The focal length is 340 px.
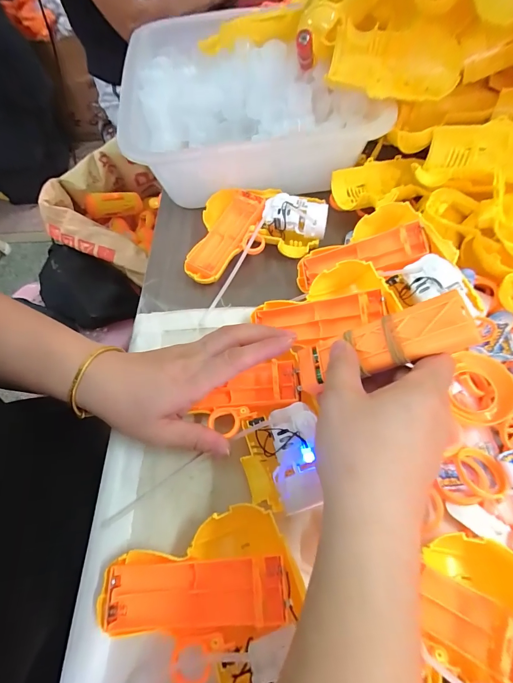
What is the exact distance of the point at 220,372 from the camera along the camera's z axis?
22.8cm

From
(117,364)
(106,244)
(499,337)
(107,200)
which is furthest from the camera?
(107,200)

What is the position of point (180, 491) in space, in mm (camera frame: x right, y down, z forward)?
(-56, 112, 249)

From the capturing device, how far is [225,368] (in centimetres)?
22.8

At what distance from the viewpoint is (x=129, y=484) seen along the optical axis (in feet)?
0.82

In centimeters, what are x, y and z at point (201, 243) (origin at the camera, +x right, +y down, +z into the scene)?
(-5.9, -10.6, 36.3)

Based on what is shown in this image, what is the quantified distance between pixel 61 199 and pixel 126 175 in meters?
0.24

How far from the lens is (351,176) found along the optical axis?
1.293ft

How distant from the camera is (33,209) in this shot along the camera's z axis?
1.63 m

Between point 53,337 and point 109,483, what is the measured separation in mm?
123

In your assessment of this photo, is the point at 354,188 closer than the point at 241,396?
No

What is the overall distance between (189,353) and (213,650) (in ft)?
0.57

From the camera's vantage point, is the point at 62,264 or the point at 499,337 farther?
the point at 62,264

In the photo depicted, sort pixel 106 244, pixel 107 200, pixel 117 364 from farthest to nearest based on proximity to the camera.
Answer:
pixel 107 200 > pixel 106 244 > pixel 117 364

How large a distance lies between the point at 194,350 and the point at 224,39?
1.637 ft

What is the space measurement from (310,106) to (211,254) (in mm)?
209

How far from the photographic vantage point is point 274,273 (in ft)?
1.20

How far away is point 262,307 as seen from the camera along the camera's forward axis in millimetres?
303

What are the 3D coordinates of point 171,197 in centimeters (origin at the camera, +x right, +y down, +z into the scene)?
(-10.4, -17.7, 41.1)

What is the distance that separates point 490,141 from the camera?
334 millimetres

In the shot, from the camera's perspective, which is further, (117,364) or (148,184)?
(148,184)

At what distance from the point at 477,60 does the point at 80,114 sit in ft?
6.60

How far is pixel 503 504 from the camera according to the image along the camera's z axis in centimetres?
23.2
